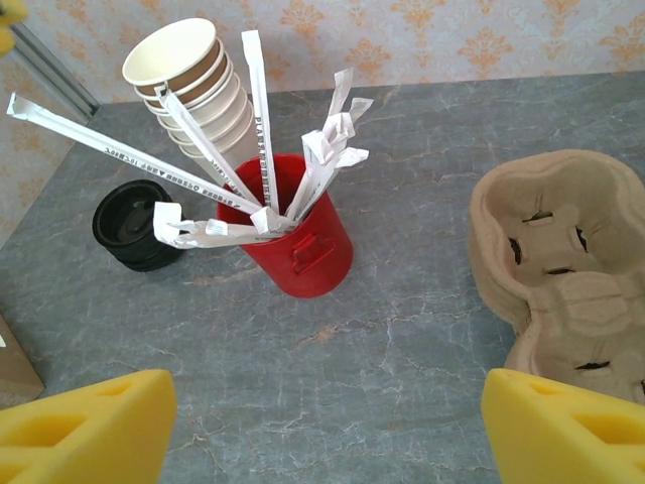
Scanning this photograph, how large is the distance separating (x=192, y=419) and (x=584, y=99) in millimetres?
523

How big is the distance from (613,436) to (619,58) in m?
0.494

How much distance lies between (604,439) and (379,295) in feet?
1.013

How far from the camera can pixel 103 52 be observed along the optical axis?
0.637 metres

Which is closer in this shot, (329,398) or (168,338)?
(329,398)

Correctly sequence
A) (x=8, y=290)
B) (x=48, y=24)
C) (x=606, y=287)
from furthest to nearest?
(x=48, y=24) > (x=8, y=290) > (x=606, y=287)

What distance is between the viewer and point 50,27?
2.041ft

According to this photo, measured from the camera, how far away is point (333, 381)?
351mm

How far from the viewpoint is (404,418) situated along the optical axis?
12.59 inches

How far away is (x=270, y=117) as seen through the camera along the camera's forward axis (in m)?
0.562

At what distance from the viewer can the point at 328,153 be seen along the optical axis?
223mm

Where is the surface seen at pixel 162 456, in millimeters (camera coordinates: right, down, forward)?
(-37, 50, 89)

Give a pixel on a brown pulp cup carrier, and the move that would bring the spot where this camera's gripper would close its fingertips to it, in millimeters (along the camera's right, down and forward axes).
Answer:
(565, 252), offset (171, -25, 187)

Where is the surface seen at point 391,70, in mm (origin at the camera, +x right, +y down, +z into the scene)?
(85, -221, 514)

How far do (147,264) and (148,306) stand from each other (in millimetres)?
50

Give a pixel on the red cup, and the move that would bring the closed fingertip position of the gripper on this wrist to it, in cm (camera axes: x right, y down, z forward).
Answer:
[302, 242], offset (-1.9, -3.2, 22.1)

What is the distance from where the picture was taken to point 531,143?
0.415 meters

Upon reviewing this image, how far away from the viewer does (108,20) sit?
57.5cm

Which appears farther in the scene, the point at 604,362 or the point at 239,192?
the point at 239,192
